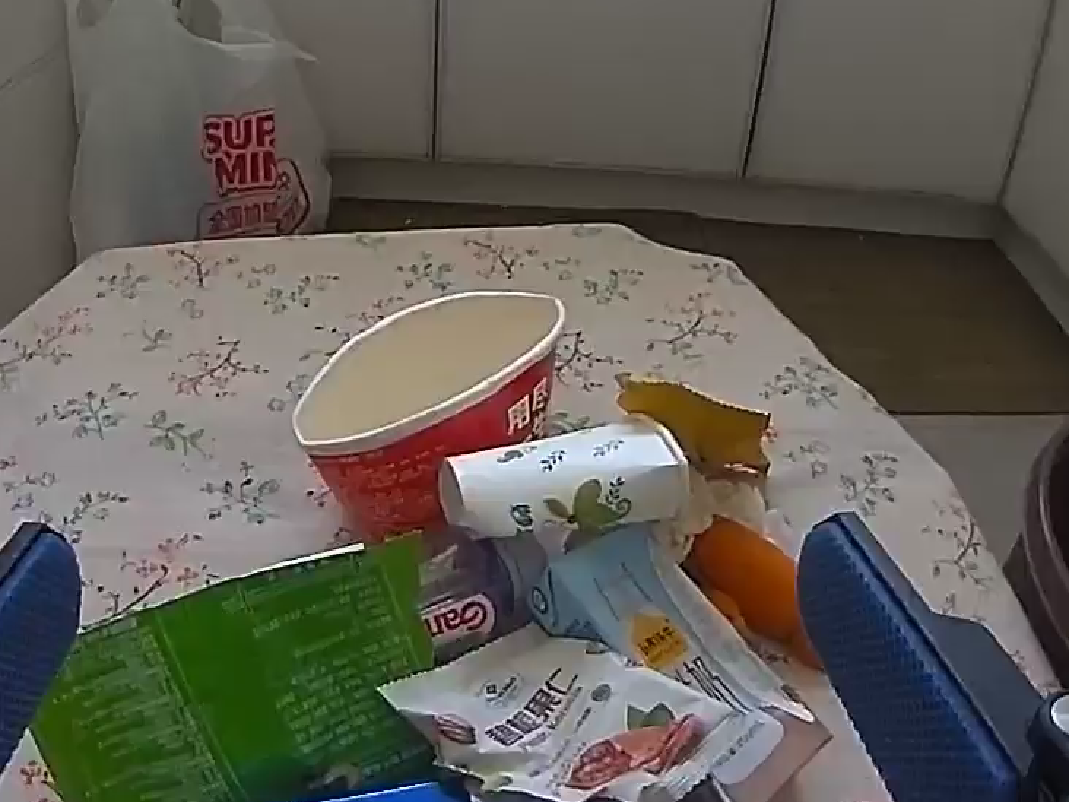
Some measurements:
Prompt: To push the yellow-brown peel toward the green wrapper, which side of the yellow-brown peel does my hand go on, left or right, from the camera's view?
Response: Right.

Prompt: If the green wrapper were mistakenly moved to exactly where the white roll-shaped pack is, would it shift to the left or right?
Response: Right.

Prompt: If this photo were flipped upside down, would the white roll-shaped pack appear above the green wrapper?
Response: No.

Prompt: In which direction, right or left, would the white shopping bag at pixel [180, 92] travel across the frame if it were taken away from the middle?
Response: Left.

